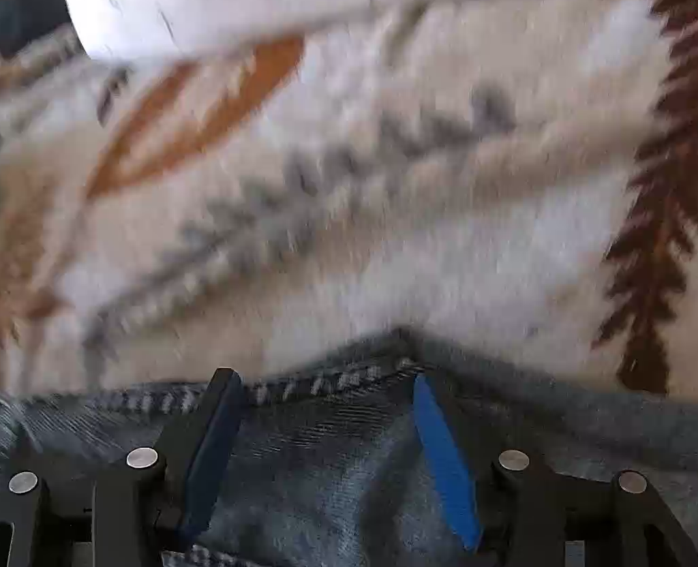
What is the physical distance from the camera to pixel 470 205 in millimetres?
140

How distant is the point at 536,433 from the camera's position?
106 millimetres

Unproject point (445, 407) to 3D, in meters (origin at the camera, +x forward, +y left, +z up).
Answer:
(0.091, -0.022, -0.028)

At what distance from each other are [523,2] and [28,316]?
338 millimetres

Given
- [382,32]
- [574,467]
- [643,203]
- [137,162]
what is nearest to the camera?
[574,467]

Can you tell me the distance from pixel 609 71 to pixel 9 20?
1.838 ft

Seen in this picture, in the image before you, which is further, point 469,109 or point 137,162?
point 137,162

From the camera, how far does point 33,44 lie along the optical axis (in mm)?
286

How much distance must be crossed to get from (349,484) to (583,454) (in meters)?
0.07

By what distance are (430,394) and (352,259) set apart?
0.07 m

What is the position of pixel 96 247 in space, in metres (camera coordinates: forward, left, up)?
(0.214, 0.148, 0.020)

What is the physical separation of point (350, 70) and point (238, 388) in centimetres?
15.8

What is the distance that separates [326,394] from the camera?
12.5 centimetres

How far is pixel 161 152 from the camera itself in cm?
22.0

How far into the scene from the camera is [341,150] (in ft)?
0.56

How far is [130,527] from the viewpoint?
0.170ft

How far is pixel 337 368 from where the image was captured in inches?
5.36

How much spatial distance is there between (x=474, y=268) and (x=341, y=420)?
6.4 centimetres

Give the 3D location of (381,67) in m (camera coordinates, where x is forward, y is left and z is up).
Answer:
(0.179, -0.016, 0.102)

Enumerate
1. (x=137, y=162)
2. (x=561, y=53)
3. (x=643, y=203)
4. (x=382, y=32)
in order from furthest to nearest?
(x=137, y=162), (x=382, y=32), (x=561, y=53), (x=643, y=203)

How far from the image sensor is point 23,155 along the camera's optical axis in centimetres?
30.8

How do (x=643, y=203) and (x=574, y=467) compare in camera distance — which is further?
(x=643, y=203)

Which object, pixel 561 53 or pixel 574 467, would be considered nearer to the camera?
pixel 574 467
